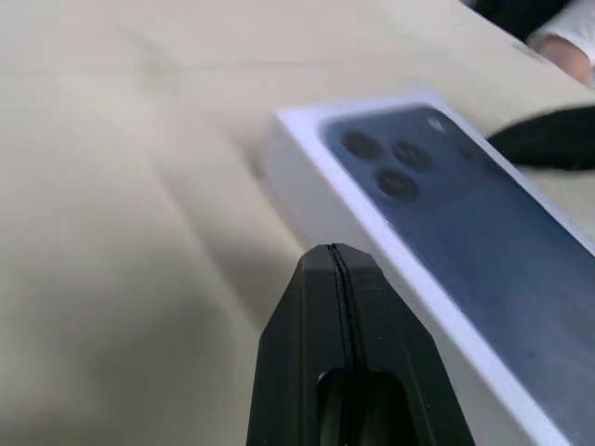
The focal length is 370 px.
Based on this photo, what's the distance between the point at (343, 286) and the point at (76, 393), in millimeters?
That's roughly 73 mm.
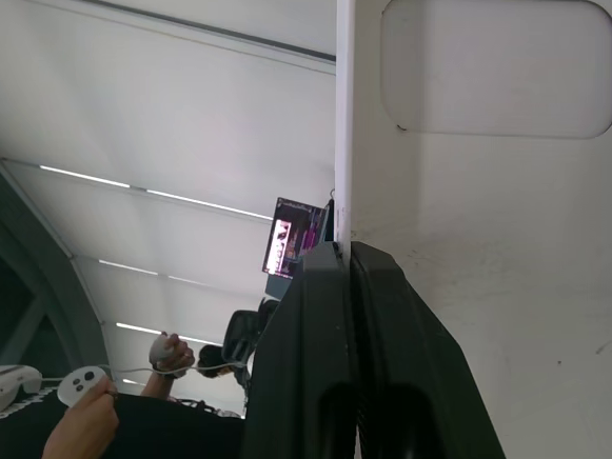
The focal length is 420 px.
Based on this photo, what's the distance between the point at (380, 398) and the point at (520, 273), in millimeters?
That's roughly 74 mm.
